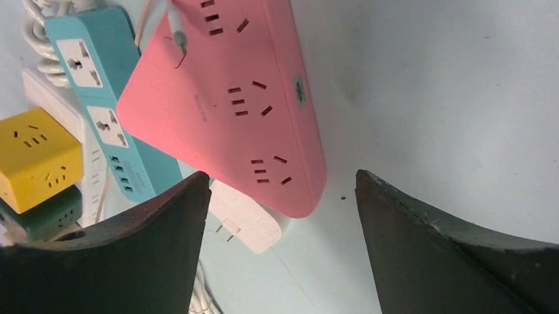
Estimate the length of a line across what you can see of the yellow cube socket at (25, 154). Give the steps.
Actual span ≈ 7.6 cm
Edges: (6, 119), (50, 197)
Span in the image = √((50 − 6)² + (197 − 119)²) = 90 px
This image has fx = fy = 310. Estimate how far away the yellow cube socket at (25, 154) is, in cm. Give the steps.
Depth = focal length × actual span / span in the image = 310 × 7.6 / 90 = 26.2 cm
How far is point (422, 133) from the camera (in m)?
0.156
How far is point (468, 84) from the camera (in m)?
0.136
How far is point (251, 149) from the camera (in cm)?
17.2
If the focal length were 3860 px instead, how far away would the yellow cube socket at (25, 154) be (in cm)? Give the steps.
Depth = focal length × actual span / span in the image = 3860 × 7.6 / 90 = 326.0 cm
